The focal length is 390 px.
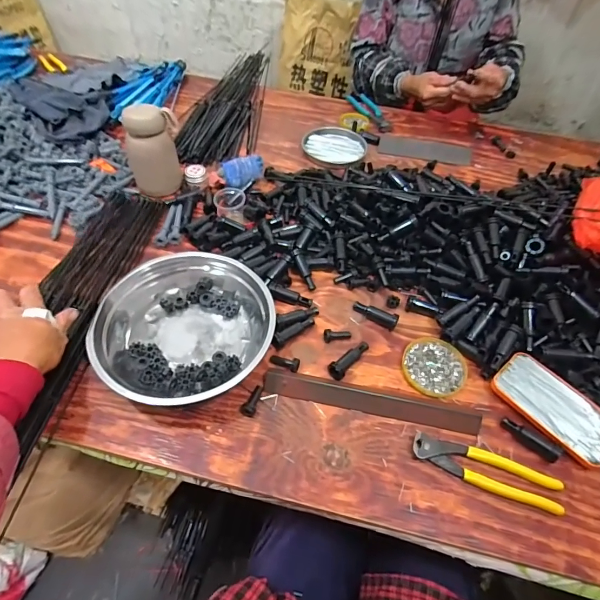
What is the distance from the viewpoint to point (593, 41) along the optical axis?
148.1 centimetres

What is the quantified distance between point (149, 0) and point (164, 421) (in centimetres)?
191.5

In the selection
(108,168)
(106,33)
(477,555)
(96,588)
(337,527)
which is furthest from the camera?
(106,33)

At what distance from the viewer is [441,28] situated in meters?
1.059

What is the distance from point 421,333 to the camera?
0.568 metres

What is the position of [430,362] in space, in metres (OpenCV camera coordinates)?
(0.178, 0.086, 0.539)

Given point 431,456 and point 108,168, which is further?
point 108,168

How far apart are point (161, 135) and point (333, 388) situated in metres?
0.495

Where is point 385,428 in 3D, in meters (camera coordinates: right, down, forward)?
(0.104, 0.156, 0.479)

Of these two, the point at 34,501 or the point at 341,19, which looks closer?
the point at 34,501

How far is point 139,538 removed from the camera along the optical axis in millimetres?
1034

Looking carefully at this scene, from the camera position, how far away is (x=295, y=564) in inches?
20.41

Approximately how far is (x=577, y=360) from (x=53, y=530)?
1091 mm

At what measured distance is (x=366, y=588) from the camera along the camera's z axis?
1.781 ft

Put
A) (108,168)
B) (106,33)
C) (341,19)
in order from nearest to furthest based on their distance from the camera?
1. (108,168)
2. (341,19)
3. (106,33)

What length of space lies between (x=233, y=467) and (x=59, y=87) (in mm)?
809

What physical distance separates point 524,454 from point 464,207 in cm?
37.1

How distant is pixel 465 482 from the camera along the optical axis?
1.473 feet

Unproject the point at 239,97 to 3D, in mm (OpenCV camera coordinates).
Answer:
(-147, -488, 953)

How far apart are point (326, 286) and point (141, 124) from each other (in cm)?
39.1

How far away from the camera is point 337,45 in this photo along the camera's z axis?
1.387m

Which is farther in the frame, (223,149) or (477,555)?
(223,149)

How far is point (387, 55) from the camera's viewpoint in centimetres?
112.1
